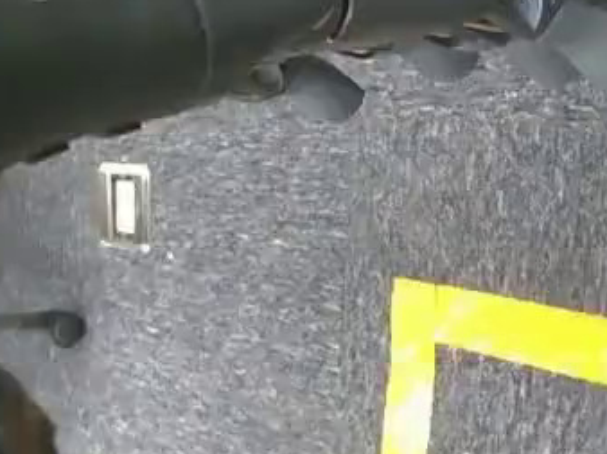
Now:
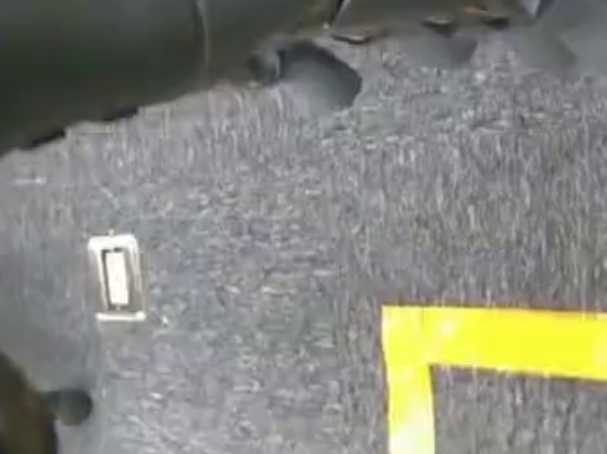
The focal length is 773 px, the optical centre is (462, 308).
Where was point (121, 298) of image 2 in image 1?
[127, 227]
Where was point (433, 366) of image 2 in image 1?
[440, 346]
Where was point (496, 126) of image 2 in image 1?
[538, 112]
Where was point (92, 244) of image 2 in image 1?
[103, 168]
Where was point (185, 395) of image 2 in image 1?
[182, 334]
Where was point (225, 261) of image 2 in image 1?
[238, 206]
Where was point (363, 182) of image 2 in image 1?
[392, 148]
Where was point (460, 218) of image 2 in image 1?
[488, 200]
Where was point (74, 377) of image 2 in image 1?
[70, 298]
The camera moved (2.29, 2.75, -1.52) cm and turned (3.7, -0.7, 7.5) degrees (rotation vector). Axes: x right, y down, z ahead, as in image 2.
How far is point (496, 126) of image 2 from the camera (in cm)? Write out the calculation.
In image 1: (538, 112)
Lens distortion: small
With the camera's turn undone = (538, 112) rotated by (-3.7, 0.7, -7.5) degrees = (524, 155)
Parallax in y = 155 − 126 = 29 px
Pixels from centre = 155 − 308 = -153 px
Depth = (focal length × move down − pixels from centre × move ahead) / parallax = (773 × 2.75 − (-153) × (-1.52)) / 29 = (2125.75 − 232.56) / 29 = 1893.19 / 29 = 65.3 cm
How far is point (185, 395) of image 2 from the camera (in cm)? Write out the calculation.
In image 1: (182, 334)
Lens distortion: small
With the camera's turn undone = (182, 334) rotated by (-3.7, 0.7, -7.5) degrees = (200, 420)
Parallax in y = 420 − 395 = 25 px
Pixels from centre = 420 − 308 = 112 px
Depth = (focal length × move down − pixels from centre × move ahead) / parallax = (773 × 2.75 − 112 × (-1.52)) / 25 = (2125.75 − (-170.24)) / 25 = 2295.99 / 25 = 91.8 cm
